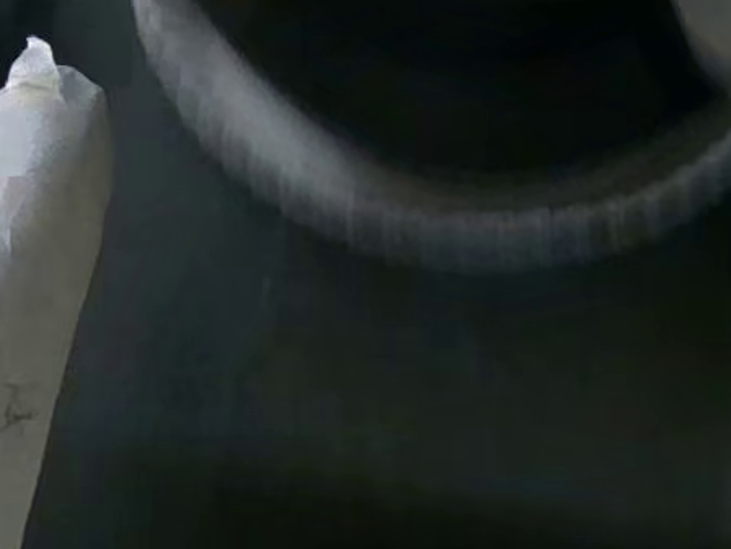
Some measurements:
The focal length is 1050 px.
How far are the surface at (389, 414) and the tray at (353, 456) from each other?
0.3 inches
How far off is the surface at (214, 530) from the surface at (619, 428)?
2.2 inches
please estimate depth for the tray at (353, 456)
5.6 inches
